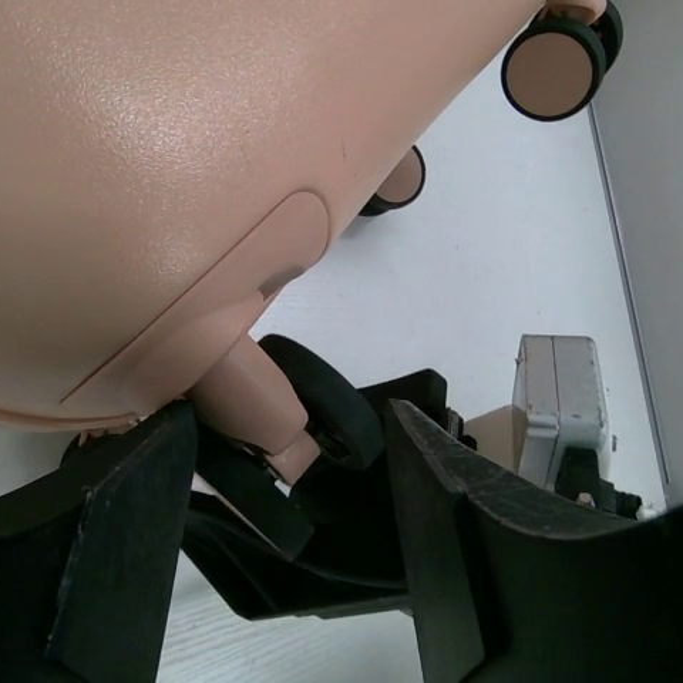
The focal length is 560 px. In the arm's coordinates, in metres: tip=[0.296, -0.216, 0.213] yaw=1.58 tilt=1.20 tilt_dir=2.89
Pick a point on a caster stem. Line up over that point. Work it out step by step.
Caster stem: at (259, 406)
Where the gripper would land: (107, 448)
Offset right in the picture ≈ -0.007 m (measured parallel to the ground, though from here the point appears right of the landing spot)
Offset up in the picture ≈ 0.001 m
Picture right, in the arm's axes = (cos(yaw), sin(yaw)) = (cos(1.58), sin(1.58)) = (-0.009, 1.000)
Picture up, in the arm's axes = (-sin(yaw), cos(yaw)) = (-1.000, -0.009)
Move = offset right × picture right + offset up × picture up = -0.007 × (-0.009, 1.000) + 0.001 × (-1.000, -0.009) = (-0.001, -0.007) m
Goal = tip + move = (0.296, -0.216) + (-0.001, -0.007) = (0.295, -0.223) m
Length of the move = √((-0.001)² + (-0.007)²) = 0.007 m
Lined up before the move (within 0.02 m)? 0.007 < 0.02, so yes
